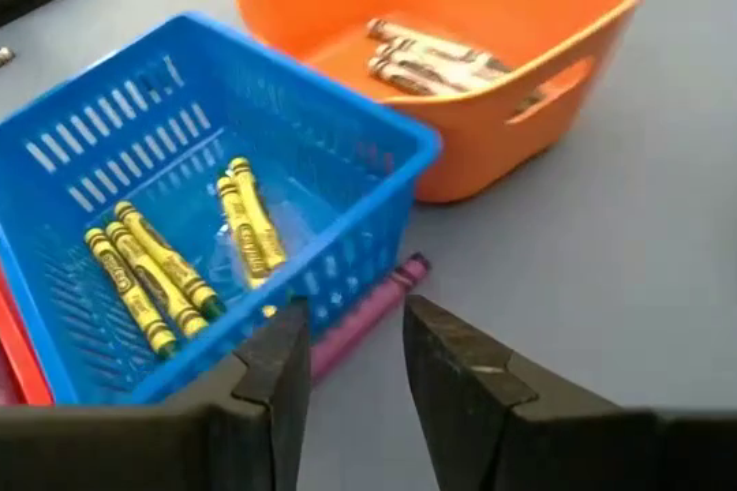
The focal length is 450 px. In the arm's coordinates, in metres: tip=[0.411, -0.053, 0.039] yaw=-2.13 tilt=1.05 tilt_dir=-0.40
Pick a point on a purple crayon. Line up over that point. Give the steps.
Purple crayon: at (382, 299)
Going straight down, the gripper lands at: (385, 383)
Error right in the picture ≈ 0.003 m
Error up in the picture ≈ 0.025 m
Picture right, in the arm's axes = (cos(yaw), sin(yaw)) = (cos(-2.13), sin(-2.13)) = (-0.531, -0.848)
Picture up, in the arm's axes = (-sin(yaw), cos(yaw)) = (0.848, -0.531)
Move = error right × picture right + error up × picture up = 0.003 × (-0.531, -0.848) + 0.025 × (0.848, -0.531) = (0.020, -0.016) m
Goal = tip + move = (0.411, -0.053) + (0.020, -0.016) = (0.431, -0.069) m
Length of the move = √(0.020² + (-0.016)²) = 0.026 m
Lined up already (within 0.02 m)? 0.026 ≥ 0.02, so no
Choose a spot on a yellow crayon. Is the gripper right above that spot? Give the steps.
Yellow crayon: at (146, 315)
Going straight down, the gripper lands at: (385, 383)
Error right in the picture ≈ -0.084 m
Error up in the picture ≈ 0.029 m
Picture right, in the arm's axes = (cos(yaw), sin(yaw)) = (cos(-2.13), sin(-2.13)) = (-0.531, -0.848)
Picture up, in the arm's axes = (-sin(yaw), cos(yaw)) = (0.848, -0.531)
Move = error right × picture right + error up × picture up = -0.084 × (-0.531, -0.848) + 0.029 × (0.848, -0.531) = (0.069, 0.056) m
Goal = tip + move = (0.411, -0.053) + (0.069, 0.056) = (0.480, 0.003) m
Length of the move = √(0.069² + 0.056²) = 0.089 m
Lined up (within 0.02 m)? 0.089 ≥ 0.02, so no
